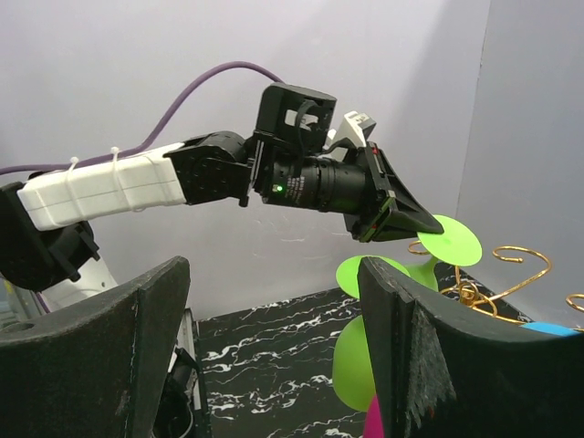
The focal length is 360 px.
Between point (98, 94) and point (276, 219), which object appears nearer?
point (98, 94)

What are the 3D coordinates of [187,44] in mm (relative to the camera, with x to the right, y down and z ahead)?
(-186, -316, 631)

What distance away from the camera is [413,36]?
0.747 metres

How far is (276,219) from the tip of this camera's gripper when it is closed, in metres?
0.678

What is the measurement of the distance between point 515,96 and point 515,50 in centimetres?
9.1

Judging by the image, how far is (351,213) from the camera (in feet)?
1.311

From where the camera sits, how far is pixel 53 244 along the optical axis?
1.302ft

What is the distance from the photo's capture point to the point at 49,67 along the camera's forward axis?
23.11 inches

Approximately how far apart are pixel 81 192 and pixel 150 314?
1.092ft

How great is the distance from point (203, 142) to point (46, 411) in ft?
1.050

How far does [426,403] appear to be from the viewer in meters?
0.080

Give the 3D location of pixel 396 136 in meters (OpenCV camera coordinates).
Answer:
(0.241, -0.200, 0.832)

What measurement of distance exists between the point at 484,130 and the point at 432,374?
0.916 metres

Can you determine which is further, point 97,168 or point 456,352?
point 97,168

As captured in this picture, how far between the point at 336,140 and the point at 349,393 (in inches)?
11.73

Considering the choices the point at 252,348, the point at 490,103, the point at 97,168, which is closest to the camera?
the point at 97,168

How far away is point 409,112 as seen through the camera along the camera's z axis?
81.6cm

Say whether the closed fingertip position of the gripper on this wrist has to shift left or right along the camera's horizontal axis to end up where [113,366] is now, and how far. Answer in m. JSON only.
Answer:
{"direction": "left", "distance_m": 0.033}

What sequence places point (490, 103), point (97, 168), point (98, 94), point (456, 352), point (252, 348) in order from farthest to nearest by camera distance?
point (490, 103) → point (252, 348) → point (98, 94) → point (97, 168) → point (456, 352)

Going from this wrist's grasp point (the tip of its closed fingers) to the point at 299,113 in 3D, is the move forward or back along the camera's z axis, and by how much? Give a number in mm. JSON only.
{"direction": "forward", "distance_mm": 176}

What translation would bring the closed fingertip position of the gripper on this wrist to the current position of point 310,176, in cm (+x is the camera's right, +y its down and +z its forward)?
(2.6, -6.3, 21.1)

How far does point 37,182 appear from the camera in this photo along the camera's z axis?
14.67 inches

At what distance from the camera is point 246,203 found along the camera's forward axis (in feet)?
1.202

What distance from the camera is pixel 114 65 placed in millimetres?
612

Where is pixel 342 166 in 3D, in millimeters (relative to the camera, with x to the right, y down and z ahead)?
(53, -59, 380)

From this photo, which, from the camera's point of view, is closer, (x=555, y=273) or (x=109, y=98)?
(x=109, y=98)

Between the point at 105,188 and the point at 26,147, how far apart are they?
38.0cm
